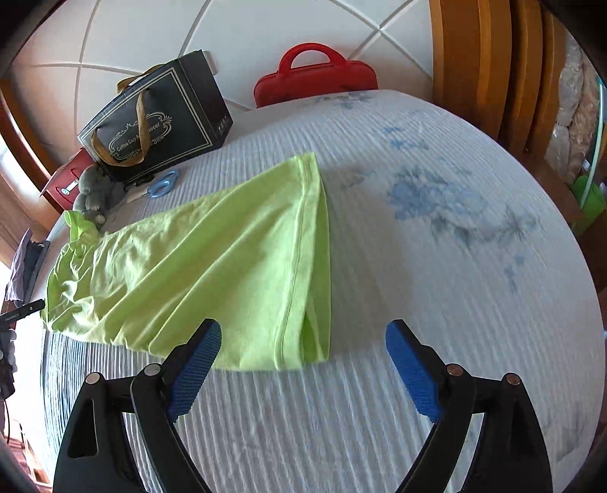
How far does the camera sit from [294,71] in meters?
0.416

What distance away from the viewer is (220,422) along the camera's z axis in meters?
0.135

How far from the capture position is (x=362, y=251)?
0.189 m

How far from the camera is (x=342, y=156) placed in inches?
10.41

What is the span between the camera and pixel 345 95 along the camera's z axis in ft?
1.257

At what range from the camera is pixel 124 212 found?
0.334 m

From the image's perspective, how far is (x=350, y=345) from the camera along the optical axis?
0.151 meters

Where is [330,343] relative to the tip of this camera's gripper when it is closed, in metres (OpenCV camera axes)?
(0.019, 0.024, 0.026)

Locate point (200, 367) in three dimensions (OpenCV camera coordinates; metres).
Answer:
(-0.043, 0.047, 0.084)

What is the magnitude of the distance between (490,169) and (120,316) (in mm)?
470

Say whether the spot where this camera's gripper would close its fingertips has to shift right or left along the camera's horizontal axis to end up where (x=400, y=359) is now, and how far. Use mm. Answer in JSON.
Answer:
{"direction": "right", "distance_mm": 43}

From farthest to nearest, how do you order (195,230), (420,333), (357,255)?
1. (195,230)
2. (357,255)
3. (420,333)

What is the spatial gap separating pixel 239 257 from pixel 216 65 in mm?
612

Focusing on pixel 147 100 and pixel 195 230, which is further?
pixel 147 100

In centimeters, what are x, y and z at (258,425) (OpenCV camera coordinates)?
(-3.0, 11.9, 13.1)

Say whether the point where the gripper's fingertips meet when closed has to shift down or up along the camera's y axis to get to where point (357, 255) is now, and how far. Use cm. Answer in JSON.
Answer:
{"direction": "up", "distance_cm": 3.8}

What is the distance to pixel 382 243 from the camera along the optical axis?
0.619 feet

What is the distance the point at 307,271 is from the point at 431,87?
72.6 cm

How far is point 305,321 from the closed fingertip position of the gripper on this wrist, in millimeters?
19

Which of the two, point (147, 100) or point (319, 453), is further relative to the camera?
point (147, 100)

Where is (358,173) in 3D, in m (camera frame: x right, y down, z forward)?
(0.062, -0.092, 0.241)

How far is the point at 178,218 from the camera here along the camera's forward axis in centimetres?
25.3

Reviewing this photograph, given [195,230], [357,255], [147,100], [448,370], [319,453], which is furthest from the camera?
[147,100]

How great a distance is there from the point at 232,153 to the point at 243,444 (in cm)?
36.8

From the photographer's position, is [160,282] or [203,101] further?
[203,101]

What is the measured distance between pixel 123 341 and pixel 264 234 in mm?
188

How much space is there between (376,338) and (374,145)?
23.5cm
